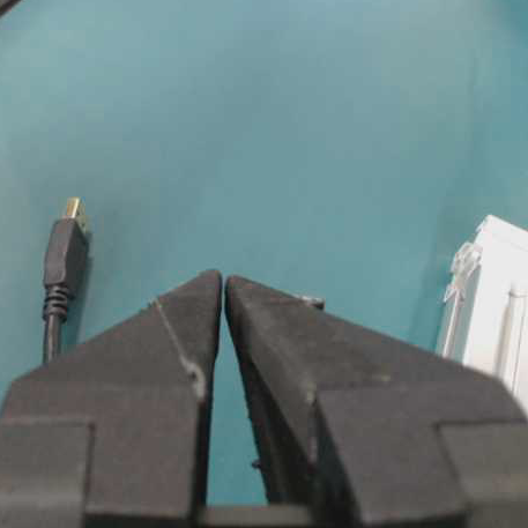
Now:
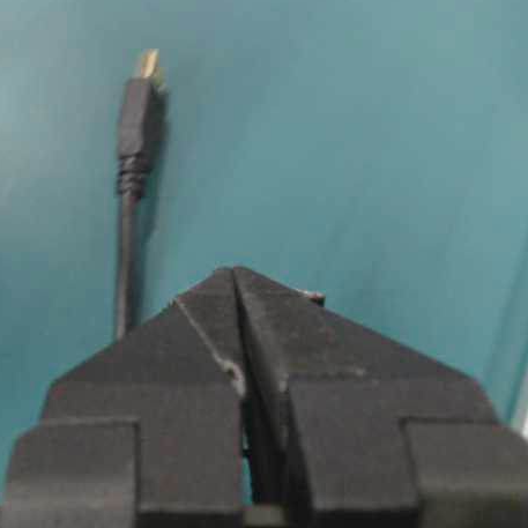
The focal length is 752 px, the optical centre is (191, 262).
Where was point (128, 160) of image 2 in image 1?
[53, 288]
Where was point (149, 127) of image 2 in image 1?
[73, 262]
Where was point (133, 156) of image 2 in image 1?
[58, 285]
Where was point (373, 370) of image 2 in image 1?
on the gripper
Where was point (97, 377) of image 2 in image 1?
on the gripper
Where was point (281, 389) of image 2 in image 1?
on the gripper
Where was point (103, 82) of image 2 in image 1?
[35, 231]
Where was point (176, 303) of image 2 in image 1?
on the gripper
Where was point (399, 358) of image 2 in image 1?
on the gripper
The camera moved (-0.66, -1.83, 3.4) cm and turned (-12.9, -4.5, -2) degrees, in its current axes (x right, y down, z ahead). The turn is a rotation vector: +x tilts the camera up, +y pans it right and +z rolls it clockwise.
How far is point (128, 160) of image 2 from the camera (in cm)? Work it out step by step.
In image 1: (53, 288)
Lens distortion: small
Without the rotation = (53, 288) rotated by (12.9, 4.5, 2) degrees = (114, 114)
Disparity in y = 114 - 160 = -46 px
Pixels from centre = 114 - 262 = -148 px
Depth = (focal length · move down - pixels from centre · move ahead) / disparity = (752 · (-1.83) - (-148) · 3.4) / (-46) = (-1376.16 - (-503.2)) / (-46) = -872.96 / (-46) = 19.0 cm
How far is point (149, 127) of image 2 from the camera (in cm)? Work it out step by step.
In image 1: (73, 262)
Lens distortion: small
Without the rotation = (73, 262) rotated by (12.9, 4.5, 2) degrees = (134, 87)
Disparity in y = 87 - 127 = -40 px
Pixels from centre = 87 - 262 = -175 px
Depth = (focal length · move down - pixels from centre · move ahead) / disparity = (752 · (-1.83) - (-175) · 3.4) / (-40) = (-1376.16 - (-595)) / (-40) = -781.16 / (-40) = 19.5 cm
